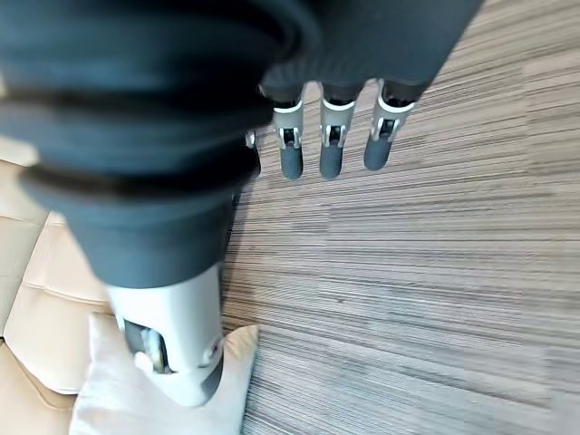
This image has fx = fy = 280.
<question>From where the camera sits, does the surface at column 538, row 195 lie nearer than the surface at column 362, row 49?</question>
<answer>No</answer>
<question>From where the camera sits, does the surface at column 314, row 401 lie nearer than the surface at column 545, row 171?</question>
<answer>No</answer>
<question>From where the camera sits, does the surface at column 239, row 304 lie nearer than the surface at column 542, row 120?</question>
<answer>No</answer>
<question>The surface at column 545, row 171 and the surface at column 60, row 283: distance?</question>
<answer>1.082 m</answer>
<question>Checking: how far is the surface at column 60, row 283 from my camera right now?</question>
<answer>0.713 m</answer>
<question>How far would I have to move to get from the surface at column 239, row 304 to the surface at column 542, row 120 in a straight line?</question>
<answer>0.810 m</answer>
